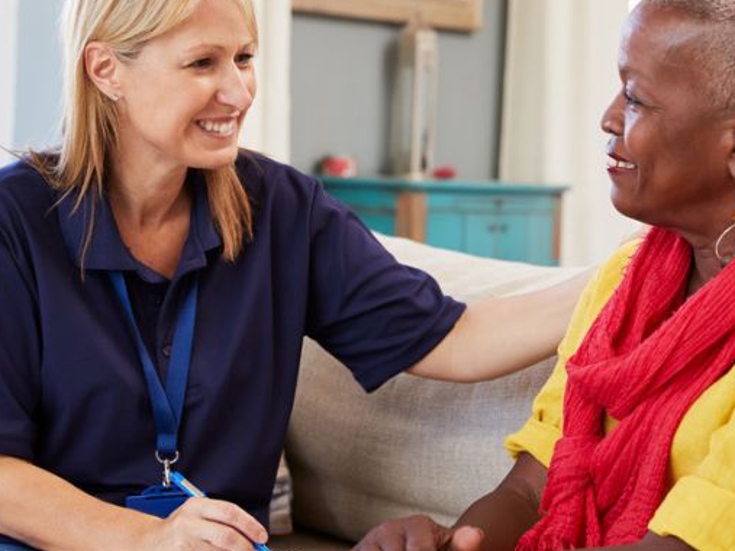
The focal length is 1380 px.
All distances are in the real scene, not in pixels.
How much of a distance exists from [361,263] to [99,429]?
429 mm

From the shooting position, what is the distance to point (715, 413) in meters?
1.29

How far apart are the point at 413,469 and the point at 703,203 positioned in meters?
0.80

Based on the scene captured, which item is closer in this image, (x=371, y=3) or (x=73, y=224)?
(x=73, y=224)

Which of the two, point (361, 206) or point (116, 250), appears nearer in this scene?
point (116, 250)

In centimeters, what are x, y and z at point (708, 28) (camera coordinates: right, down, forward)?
(32, -23, 130)

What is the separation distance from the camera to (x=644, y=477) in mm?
1344

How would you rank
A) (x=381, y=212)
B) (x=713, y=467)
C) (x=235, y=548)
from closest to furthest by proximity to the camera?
(x=713, y=467)
(x=235, y=548)
(x=381, y=212)

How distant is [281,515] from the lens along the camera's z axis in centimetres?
218

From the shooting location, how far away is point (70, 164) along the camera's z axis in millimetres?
1773

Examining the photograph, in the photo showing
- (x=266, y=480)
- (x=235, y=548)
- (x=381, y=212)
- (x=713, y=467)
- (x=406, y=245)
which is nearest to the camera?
(x=713, y=467)

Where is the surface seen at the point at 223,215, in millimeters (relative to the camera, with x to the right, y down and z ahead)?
(-187, -78, 1810)

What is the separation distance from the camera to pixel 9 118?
13.5ft

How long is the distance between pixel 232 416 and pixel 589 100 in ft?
11.4

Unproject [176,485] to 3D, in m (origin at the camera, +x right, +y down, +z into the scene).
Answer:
(-0.24, 0.26, 1.72)

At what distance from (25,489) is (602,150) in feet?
12.0

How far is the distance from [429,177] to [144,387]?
302 cm

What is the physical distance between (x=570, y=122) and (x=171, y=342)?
3478 mm

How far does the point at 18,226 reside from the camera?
1.71m

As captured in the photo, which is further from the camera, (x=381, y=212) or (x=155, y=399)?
(x=381, y=212)

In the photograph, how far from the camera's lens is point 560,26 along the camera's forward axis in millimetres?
4896

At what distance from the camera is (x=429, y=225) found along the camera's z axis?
4.25 meters

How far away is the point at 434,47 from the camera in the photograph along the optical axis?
15.1 ft
